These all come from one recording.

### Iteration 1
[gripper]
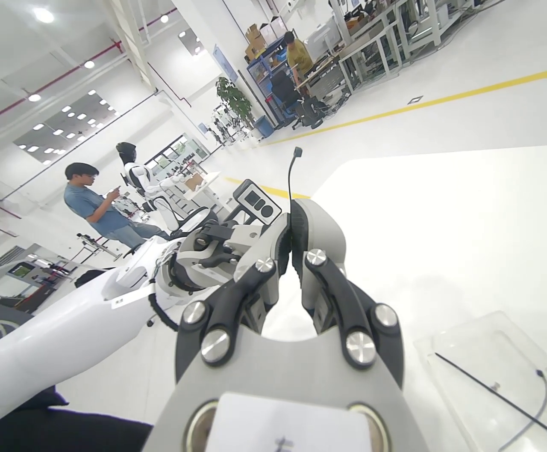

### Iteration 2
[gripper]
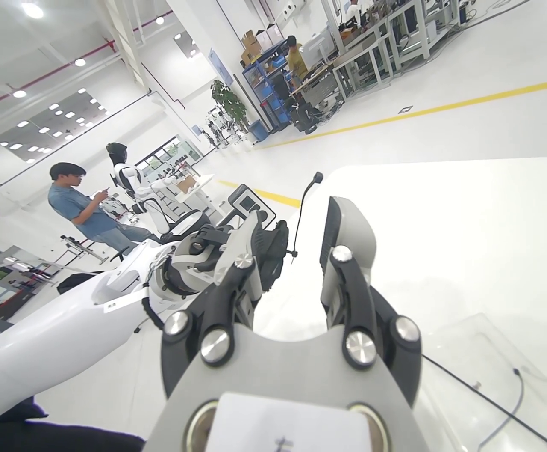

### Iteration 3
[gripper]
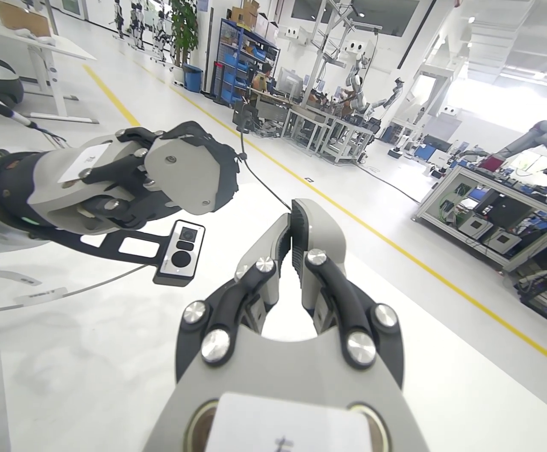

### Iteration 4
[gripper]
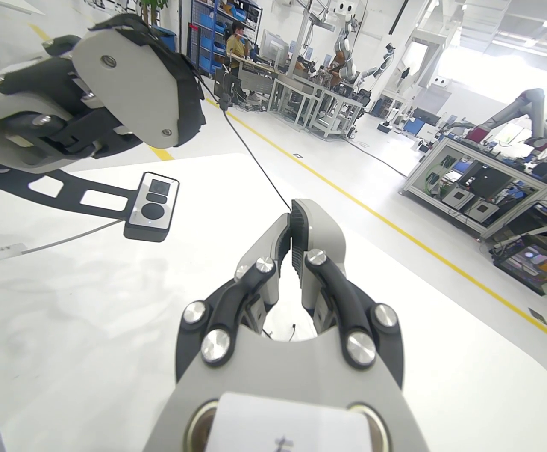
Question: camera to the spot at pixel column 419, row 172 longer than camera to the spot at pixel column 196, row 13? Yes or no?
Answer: no

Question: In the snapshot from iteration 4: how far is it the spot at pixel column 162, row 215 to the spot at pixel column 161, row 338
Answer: roughly 0.5 ft

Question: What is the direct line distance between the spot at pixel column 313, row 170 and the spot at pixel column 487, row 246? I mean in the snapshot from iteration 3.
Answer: roughly 8.6 ft

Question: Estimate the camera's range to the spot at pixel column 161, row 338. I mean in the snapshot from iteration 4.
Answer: roughly 0.8 ft

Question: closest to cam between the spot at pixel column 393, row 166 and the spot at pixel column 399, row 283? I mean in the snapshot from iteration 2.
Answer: the spot at pixel column 399, row 283

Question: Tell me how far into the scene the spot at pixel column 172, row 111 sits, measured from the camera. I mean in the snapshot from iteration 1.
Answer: roughly 18.9 ft

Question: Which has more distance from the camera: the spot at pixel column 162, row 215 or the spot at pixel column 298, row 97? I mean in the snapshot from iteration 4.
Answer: the spot at pixel column 298, row 97

